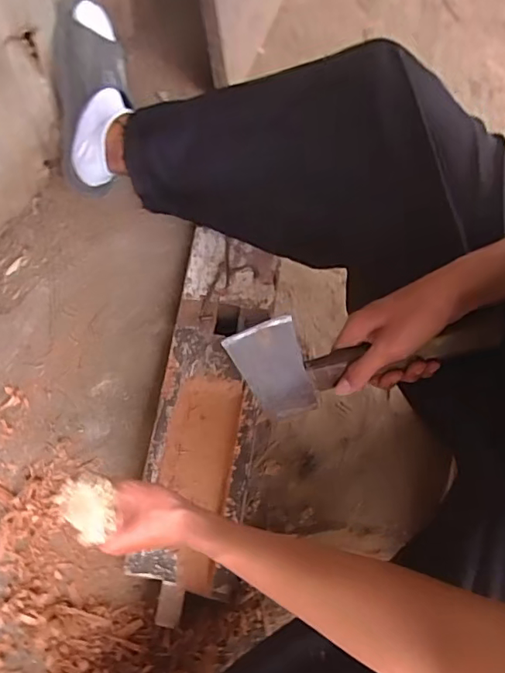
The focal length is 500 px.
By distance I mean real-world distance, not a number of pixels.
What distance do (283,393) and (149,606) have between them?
13.22 inches

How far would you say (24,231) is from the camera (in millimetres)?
903

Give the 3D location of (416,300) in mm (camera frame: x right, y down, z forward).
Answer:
(132, -18, 458)

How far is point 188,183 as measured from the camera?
2.600 feet

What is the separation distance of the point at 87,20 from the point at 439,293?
771 millimetres

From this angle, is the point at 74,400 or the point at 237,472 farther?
the point at 74,400

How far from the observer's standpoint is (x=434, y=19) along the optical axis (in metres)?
1.208

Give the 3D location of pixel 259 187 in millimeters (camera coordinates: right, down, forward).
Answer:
(0, -180, 756)

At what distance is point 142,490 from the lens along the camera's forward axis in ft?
1.516

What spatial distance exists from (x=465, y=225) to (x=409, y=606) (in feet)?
1.386

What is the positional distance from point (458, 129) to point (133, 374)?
1.625 feet

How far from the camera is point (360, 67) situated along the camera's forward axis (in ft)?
2.216

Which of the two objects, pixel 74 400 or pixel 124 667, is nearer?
pixel 124 667

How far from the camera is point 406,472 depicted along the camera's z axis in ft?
2.281

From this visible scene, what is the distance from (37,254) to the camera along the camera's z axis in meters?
0.877

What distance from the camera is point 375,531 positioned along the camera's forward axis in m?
0.654

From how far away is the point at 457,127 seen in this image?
0.626 meters

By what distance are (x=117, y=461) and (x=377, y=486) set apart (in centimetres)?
37.1

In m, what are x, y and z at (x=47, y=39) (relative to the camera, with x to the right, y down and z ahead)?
(-0.328, -0.430, 0.882)

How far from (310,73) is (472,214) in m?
0.255
